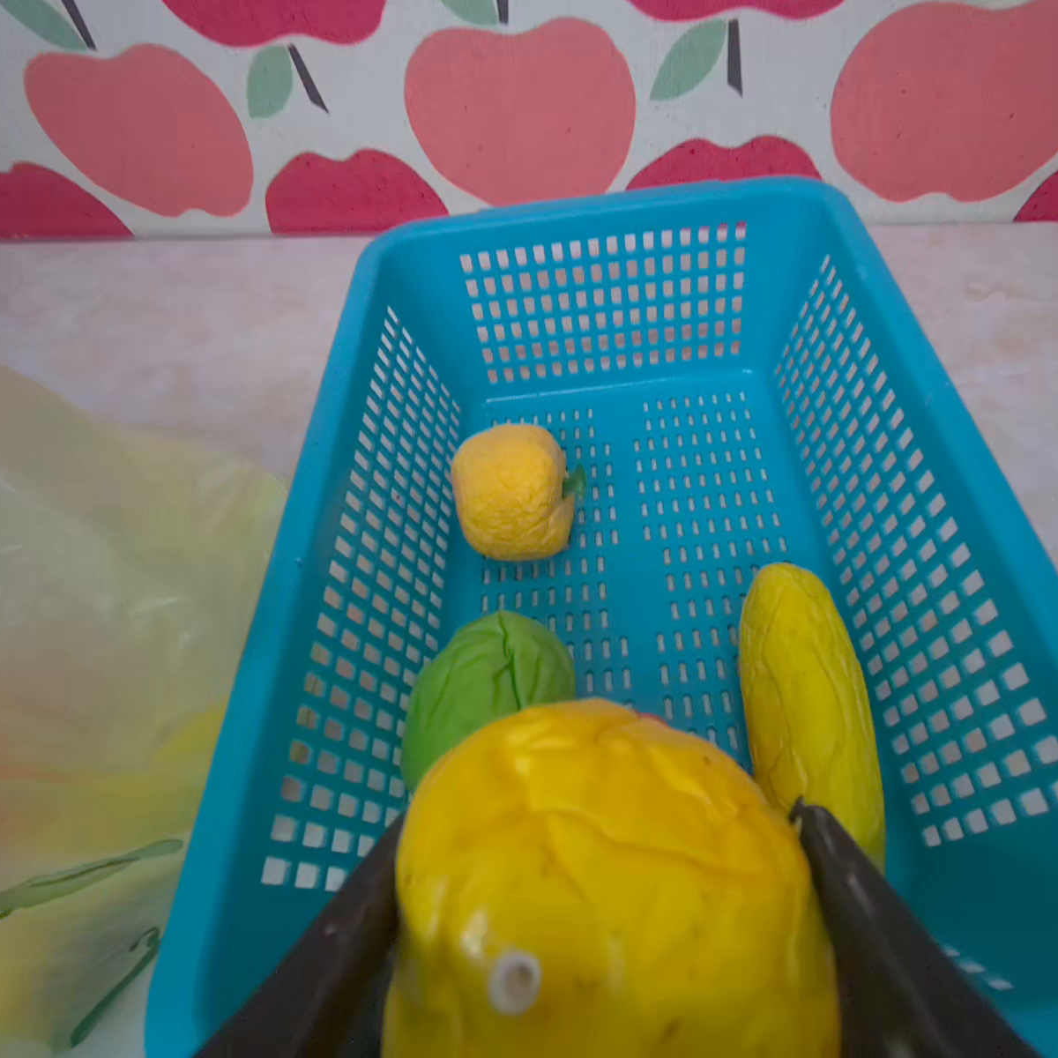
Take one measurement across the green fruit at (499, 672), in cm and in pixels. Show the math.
Physical size ≈ 6.5 cm
Edge pixels: (406, 727), (558, 639)
Size in the image = √((558 - 406)² + (727 - 639)²) = 176 px
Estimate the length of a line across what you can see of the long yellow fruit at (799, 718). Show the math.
Physical size ≈ 4.7 cm
Edge pixels: (747, 726), (869, 708)
Size in the image = √((869 - 747)² + (726 - 708)²) = 123 px
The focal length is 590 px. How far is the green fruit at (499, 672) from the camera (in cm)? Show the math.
Depth = focal length × physical size / size in the image = 590 × 6.5 / 176 = 21.8 cm
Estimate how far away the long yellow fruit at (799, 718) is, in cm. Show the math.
Depth = focal length × physical size / size in the image = 590 × 4.7 / 123 = 22.5 cm
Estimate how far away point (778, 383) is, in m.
0.368
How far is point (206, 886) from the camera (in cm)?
15.7
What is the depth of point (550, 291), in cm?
35.4
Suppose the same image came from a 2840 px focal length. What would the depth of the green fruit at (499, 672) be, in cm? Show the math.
Depth = focal length × physical size / size in the image = 2840 × 6.5 / 176 = 104.9 cm
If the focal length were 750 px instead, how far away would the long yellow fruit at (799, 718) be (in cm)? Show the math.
Depth = focal length × physical size / size in the image = 750 × 4.7 / 123 = 28.7 cm
